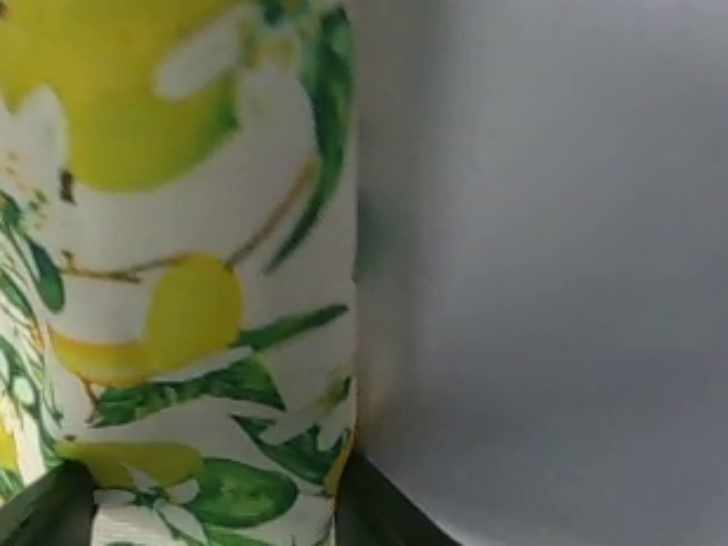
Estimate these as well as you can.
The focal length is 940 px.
Operator: Can you tell if the spot at pixel (159, 203) is more than 20 centimetres away from the camera? (yes/no)
Robot: no
Operator: Roughly how far is the spot at pixel (571, 483) from the spot at pixel (462, 500) in the actual scene?
Robot: around 2.2 centimetres
Operator: Tell me the distance between the spot at pixel (547, 347) and the spot at pixel (239, 469).
Robot: around 4.9 centimetres
Operator: From the camera's point of view, is the spot at pixel (206, 457) more than 17 centimetres away? (yes/no)
Robot: no
Operator: The spot at pixel (159, 203) from the spot at pixel (206, 457), distance?
Robot: around 4.6 centimetres
Operator: Work out how far the spot at pixel (250, 516) is from the camera's viewpoint.
Robot: around 13.6 centimetres
Operator: Please tell me the depth of the spot at pixel (239, 469) as seen from the camera.
Robot: around 12.8 centimetres
Operator: If I'm looking through this camera, how far away is the spot at pixel (547, 347)?
Robot: around 10.2 centimetres
